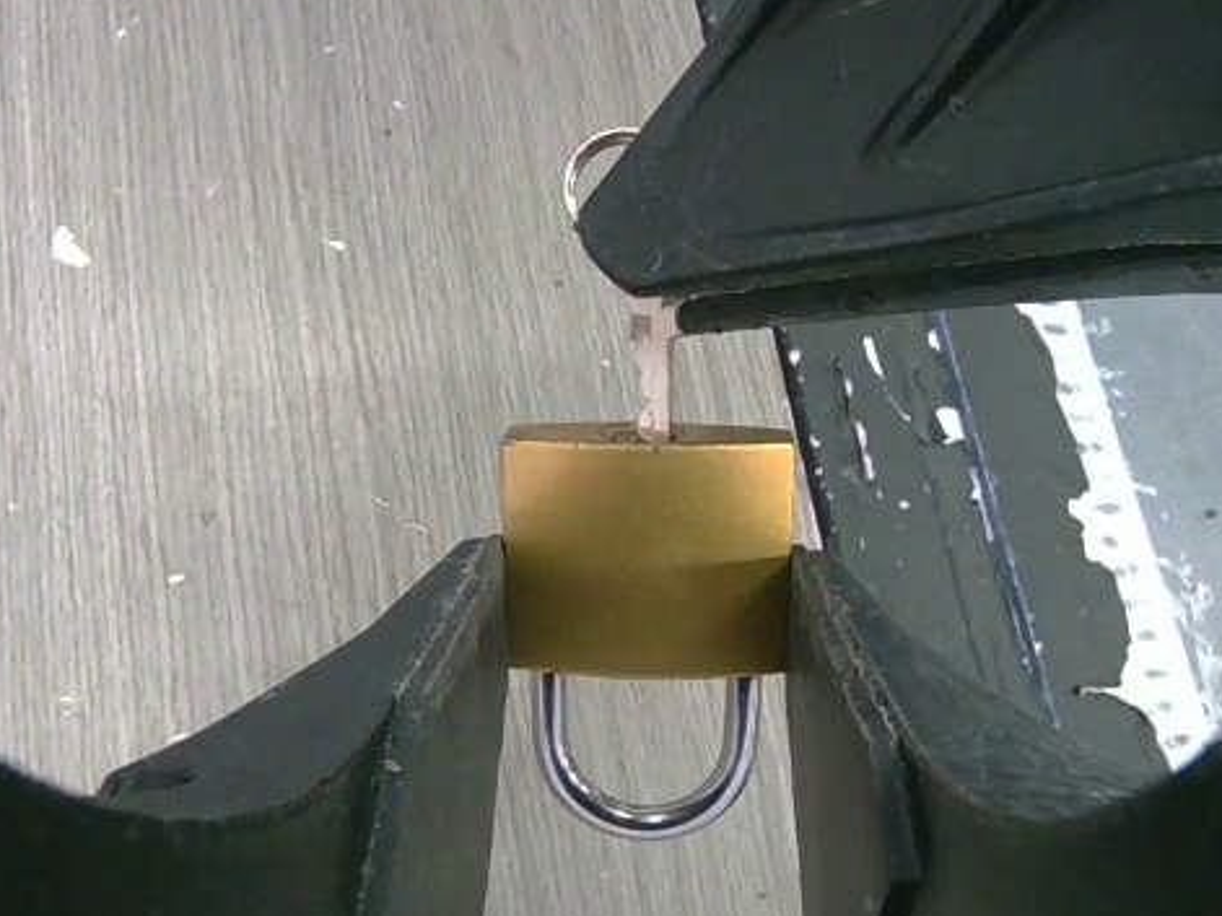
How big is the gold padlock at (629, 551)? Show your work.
True span ≈ 3.6 cm
Opposite edges: (507, 551), (790, 551)
Apparent span = 790 - 507 = 283 px
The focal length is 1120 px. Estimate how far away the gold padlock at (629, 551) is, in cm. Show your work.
Distance from the camera = focal length × true span / apparent span = 1120 × 3.6 / 283 = 14.2 cm
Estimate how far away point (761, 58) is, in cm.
12.5
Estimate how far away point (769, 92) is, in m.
0.124
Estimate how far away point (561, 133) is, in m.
0.335
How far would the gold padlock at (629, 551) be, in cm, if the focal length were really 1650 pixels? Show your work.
Distance from the camera = focal length × true span / apparent span = 1650 × 3.6 / 283 = 21.0 cm
